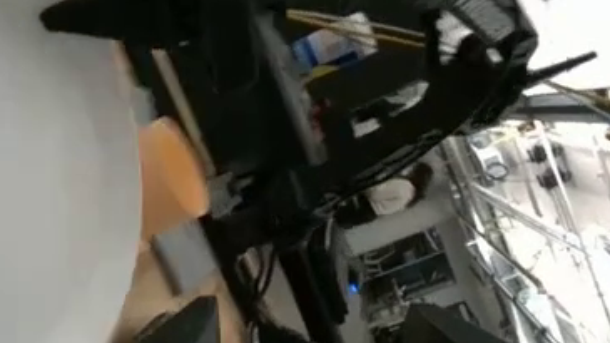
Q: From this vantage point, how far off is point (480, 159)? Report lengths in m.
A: Close to 5.129 meters.
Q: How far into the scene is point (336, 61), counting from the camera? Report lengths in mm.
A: It's 1550 millimeters away.
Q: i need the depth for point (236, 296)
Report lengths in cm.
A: Close to 71.8 centimeters.
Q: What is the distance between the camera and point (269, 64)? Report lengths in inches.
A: Roughly 46.3 inches from the viewpoint.
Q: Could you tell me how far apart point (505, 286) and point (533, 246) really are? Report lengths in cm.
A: Approximately 43.1 centimeters.
